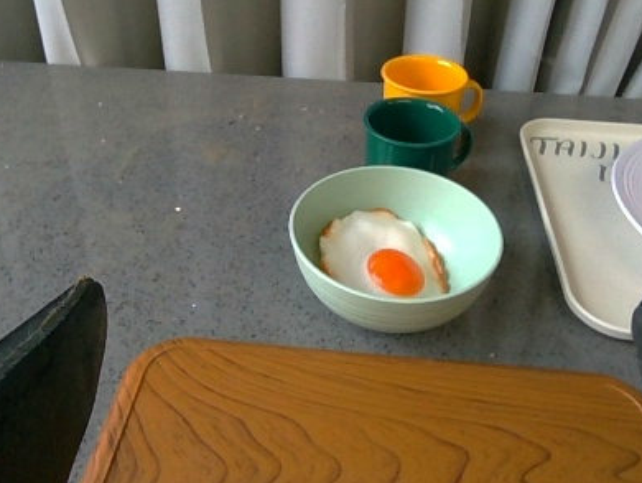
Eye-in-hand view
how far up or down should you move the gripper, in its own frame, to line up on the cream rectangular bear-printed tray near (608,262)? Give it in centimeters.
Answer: 21.7 centimeters down
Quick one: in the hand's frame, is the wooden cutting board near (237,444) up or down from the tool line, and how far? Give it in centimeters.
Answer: 20.9 centimeters down
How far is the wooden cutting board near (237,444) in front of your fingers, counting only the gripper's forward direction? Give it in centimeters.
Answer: 13.2 centimeters
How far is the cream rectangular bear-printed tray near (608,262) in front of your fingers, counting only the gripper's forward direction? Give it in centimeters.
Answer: 28.2 centimeters
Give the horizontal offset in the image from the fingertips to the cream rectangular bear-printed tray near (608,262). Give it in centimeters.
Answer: 20.3 centimeters to the right
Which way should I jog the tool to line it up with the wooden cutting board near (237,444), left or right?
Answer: left
